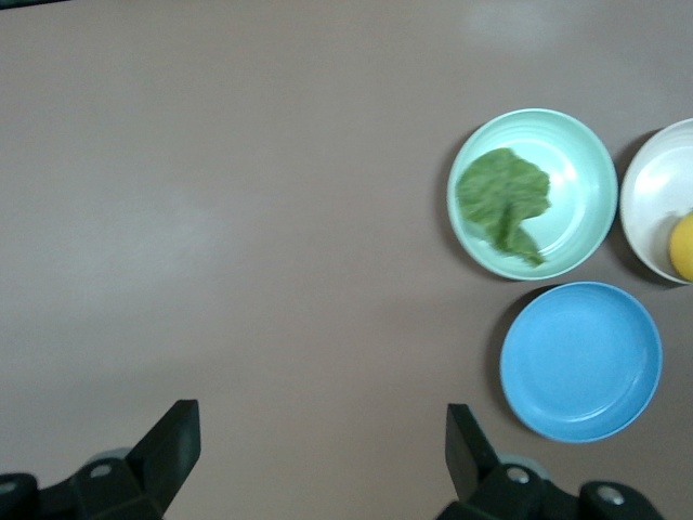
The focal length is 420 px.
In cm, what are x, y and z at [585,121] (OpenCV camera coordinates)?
(28.9, -17.5, 51.1)

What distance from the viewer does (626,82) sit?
0.509 m

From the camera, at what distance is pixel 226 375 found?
51.4 cm

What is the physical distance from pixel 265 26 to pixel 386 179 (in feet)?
0.748

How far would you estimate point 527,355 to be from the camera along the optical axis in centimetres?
51.6

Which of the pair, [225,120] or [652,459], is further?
[652,459]

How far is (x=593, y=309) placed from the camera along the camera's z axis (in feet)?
1.701

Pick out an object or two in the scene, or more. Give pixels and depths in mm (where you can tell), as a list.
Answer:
- lettuce (500,194): 497 mm
- lemon (682,246)

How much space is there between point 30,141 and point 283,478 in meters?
0.507

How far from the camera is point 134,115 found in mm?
491

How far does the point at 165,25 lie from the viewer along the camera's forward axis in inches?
19.14

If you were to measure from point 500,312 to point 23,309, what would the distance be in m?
0.582

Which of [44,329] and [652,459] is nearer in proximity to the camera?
[44,329]

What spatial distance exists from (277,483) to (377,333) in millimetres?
228

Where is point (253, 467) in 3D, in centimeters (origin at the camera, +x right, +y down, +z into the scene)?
(-12.0, 25.4, 52.2)

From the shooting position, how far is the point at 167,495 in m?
0.125

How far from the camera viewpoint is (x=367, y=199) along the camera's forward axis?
1.665 ft

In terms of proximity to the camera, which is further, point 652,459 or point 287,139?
point 652,459
